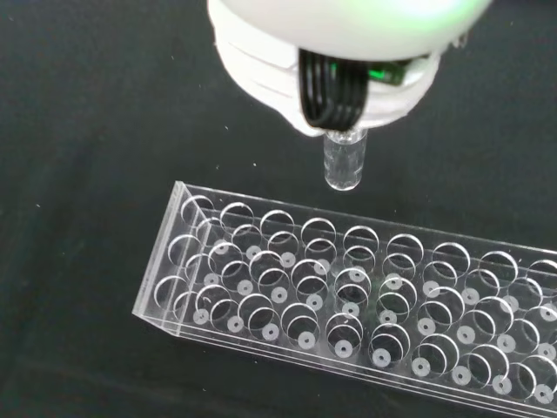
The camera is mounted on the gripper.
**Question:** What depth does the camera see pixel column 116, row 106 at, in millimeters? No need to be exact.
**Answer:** 422 millimetres

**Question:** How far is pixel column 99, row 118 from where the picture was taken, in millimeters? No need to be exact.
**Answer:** 420 millimetres

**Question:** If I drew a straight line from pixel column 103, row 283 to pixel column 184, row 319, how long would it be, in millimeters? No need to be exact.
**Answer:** 65 millimetres

